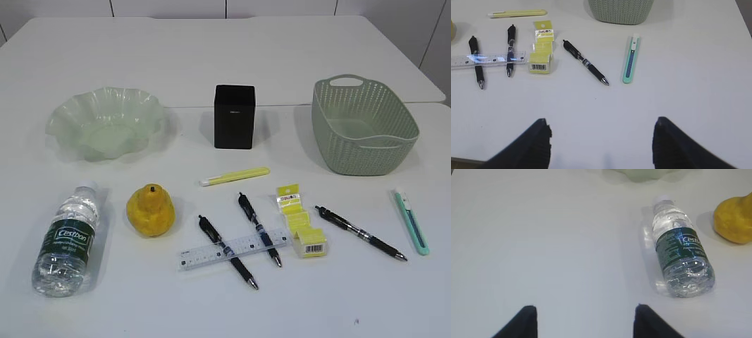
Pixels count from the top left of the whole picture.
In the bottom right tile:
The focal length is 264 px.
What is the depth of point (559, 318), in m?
0.369
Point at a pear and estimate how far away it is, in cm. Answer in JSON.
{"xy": [735, 218], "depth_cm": 39.4}
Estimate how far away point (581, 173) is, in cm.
57.1
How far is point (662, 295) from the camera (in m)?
0.378
